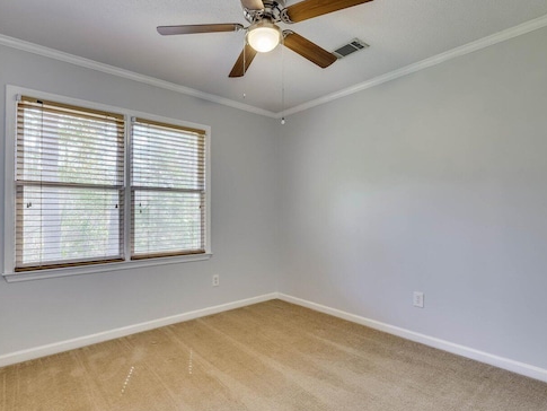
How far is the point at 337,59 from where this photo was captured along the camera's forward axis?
2.76 metres

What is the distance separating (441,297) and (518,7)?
214 cm

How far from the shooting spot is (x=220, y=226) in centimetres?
354

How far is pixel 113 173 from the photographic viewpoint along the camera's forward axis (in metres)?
2.73

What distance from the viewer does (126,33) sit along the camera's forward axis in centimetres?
226

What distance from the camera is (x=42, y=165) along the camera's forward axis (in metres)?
2.36

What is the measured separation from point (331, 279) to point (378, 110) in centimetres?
185

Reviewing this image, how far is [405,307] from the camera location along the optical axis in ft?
9.55

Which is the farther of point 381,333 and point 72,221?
point 381,333

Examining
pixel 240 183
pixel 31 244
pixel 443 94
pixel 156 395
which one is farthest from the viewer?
pixel 240 183

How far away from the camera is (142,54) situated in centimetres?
256

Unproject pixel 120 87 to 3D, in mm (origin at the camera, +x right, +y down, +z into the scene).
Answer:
(-1428, -1090, 2824)

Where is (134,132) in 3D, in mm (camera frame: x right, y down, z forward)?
(-1328, -690, 2899)

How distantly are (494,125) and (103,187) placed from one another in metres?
3.21

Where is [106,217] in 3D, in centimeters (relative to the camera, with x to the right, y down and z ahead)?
(-150, 11, 270)

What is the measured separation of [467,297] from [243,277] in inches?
89.0

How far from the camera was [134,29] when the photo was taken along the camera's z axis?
2225mm

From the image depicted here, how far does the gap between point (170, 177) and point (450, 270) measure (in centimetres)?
271

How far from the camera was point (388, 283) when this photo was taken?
3030 mm

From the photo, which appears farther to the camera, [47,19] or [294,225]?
[294,225]

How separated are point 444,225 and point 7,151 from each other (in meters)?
3.52

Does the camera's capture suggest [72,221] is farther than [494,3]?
Yes

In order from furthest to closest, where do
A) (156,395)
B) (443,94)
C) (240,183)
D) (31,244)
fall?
(240,183) > (443,94) > (31,244) > (156,395)
